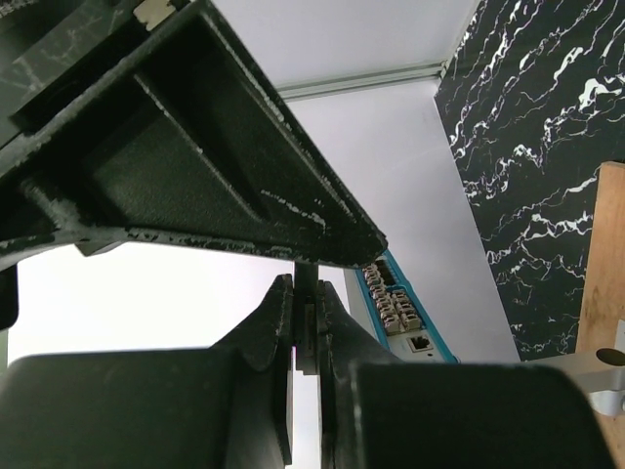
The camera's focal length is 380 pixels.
How far does point column 63, row 97 sit from the thin grey plug @ column 304, row 340? 9.9 cm
is point column 166, row 90 further away than 6 cm from cam
Yes or no? Yes
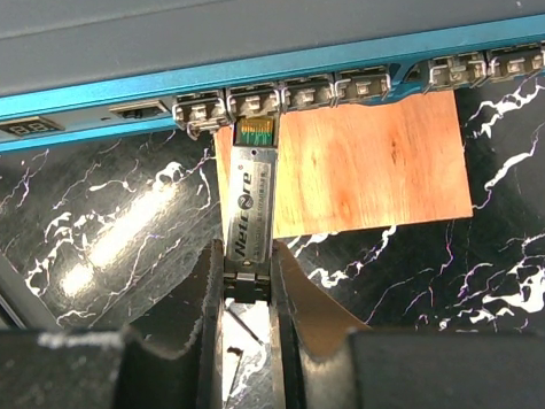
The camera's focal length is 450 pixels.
How far does the plug @ column 251, row 199 sit from point column 168, row 290? 33.7 cm
is point column 499, row 226 further away than 20 cm from cam
Yes or no? Yes
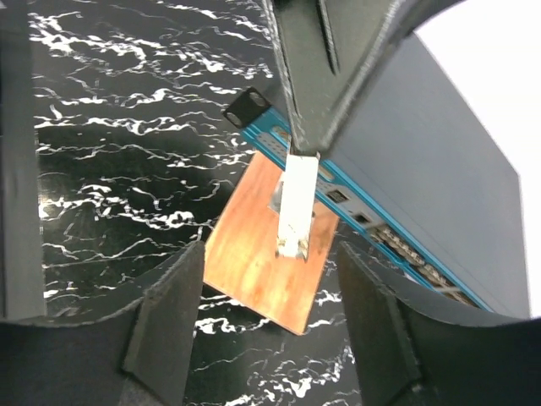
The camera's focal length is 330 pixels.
How far does the plug @ column 297, row 203 sit from point column 61, row 217? 41.2 cm
is point column 150, row 221 further away than 100 cm from cam
Yes or no? No
